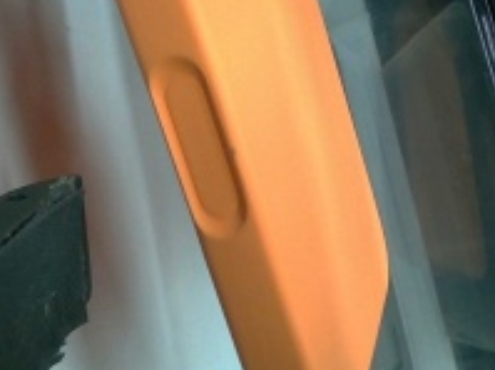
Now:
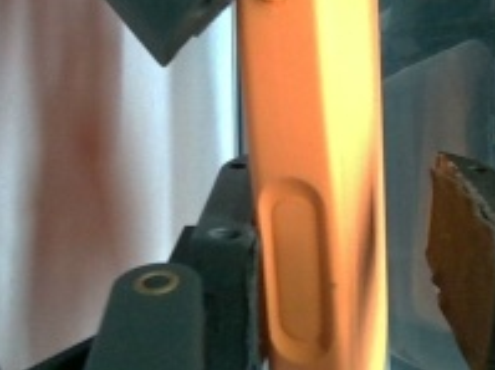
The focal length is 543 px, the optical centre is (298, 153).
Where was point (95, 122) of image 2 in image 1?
[45, 131]
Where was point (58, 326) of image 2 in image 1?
hidden
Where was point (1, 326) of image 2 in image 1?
out of view
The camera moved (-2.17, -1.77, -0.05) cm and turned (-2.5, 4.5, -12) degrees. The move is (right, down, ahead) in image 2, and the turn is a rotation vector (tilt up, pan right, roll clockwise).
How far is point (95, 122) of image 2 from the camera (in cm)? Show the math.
Match in image 1: (45, 131)
Lens distortion: small
With the camera's turn undone = (45, 131) rotated by (2.5, -4.5, 12) degrees = (3, 47)
Shift in x = 3 - 95 = -92 px
Pixels from centre = 3 - 298 = -295 px
Depth = (focal length * move right - pixels from centre * move ahead) / shift = (543 * (-2.17) - (-295) * (-0.05)) / (-92) = (-1178.31 - 14.75) / (-92) = -1193.06 / (-92) = 13.0 cm
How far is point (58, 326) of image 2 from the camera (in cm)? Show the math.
Match in image 1: hidden, so can't triangulate
Depth by eye: about 11.3 cm
